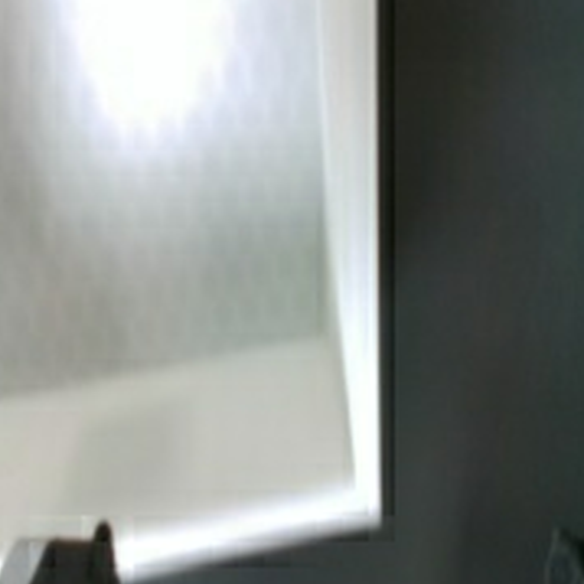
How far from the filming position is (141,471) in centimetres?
11.6

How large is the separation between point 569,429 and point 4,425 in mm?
155

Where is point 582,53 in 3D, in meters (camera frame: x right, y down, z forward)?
(0.073, -0.034, 0.130)

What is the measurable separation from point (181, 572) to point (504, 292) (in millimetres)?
102

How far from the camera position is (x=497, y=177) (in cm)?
13.5

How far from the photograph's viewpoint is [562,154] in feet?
0.444

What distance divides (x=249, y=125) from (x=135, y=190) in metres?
0.029

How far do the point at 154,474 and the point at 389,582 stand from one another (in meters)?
0.080

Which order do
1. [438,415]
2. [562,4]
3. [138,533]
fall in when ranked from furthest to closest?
[438,415] > [562,4] > [138,533]

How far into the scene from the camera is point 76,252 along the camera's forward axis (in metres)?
0.126

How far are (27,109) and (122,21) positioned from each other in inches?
0.97

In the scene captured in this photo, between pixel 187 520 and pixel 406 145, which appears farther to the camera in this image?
pixel 406 145

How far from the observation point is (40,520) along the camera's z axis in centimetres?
11.0

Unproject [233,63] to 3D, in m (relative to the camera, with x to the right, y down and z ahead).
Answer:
(-0.014, -0.030, 0.120)

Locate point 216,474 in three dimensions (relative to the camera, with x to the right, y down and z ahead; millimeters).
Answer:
(-16, 23, 113)

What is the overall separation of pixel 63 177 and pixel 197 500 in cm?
5.4

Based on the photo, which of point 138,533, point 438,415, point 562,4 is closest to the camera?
point 138,533

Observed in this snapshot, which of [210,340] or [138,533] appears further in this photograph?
[210,340]

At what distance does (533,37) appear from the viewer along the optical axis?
12.8 cm

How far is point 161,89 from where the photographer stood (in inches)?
4.72

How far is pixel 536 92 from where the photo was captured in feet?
0.431

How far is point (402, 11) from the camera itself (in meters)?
0.124
